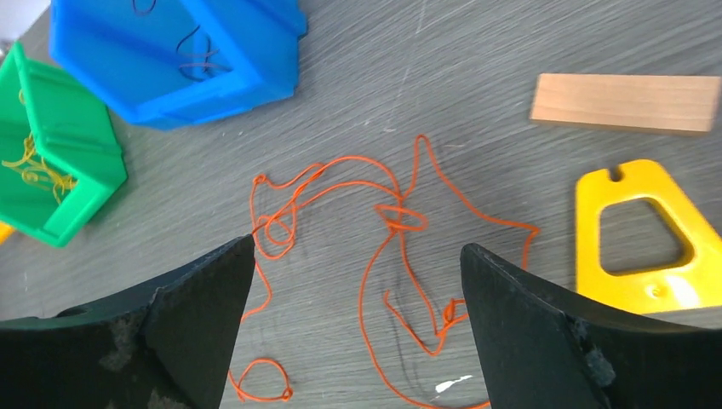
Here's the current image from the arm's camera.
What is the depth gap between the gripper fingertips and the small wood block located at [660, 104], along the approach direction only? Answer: 6.6cm
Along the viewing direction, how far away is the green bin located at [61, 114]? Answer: 37.0cm
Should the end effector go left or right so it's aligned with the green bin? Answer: left
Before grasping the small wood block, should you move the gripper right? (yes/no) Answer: yes
